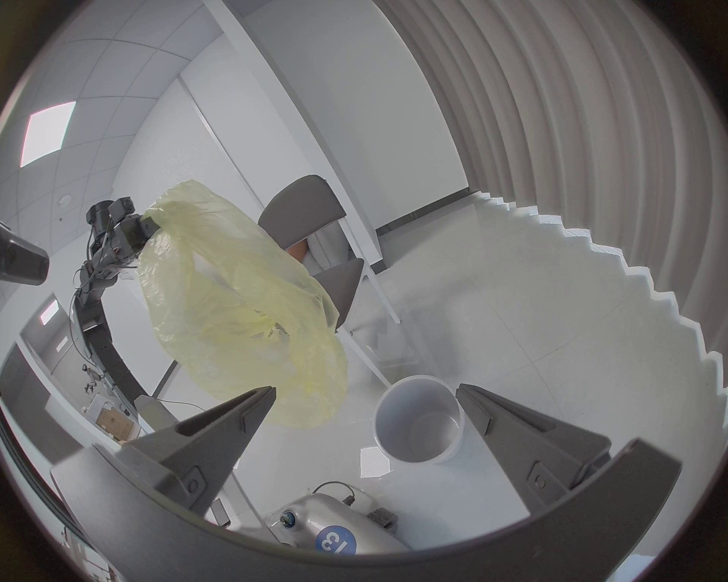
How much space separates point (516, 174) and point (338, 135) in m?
1.55

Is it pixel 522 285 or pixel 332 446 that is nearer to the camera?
pixel 332 446

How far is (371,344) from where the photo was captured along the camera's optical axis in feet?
3.32

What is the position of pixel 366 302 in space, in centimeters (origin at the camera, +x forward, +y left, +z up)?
(131.9, -1.8, -6.8)

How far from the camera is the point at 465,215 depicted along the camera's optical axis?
1.57 metres

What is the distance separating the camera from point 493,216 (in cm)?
133.4

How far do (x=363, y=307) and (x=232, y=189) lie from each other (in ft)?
6.60

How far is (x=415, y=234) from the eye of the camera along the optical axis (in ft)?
5.73

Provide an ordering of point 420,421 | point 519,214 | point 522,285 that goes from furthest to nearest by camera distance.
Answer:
point 519,214, point 522,285, point 420,421

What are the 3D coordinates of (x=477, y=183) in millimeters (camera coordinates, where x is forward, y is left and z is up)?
(1648, -1152, 1090)

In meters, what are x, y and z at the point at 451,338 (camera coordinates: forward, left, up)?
(0.794, -0.381, -0.201)

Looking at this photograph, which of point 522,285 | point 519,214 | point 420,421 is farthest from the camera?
point 519,214

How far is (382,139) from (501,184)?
1141mm

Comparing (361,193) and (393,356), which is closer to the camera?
(393,356)

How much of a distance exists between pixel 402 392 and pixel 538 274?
865mm

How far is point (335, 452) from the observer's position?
634 mm

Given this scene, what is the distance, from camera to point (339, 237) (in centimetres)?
146.7

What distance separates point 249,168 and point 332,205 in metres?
1.82

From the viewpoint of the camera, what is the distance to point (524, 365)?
1.767 feet

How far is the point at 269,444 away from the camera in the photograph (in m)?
0.77

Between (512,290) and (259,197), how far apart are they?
2393mm

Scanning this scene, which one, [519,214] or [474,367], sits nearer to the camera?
[474,367]

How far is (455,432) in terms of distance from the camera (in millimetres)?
514
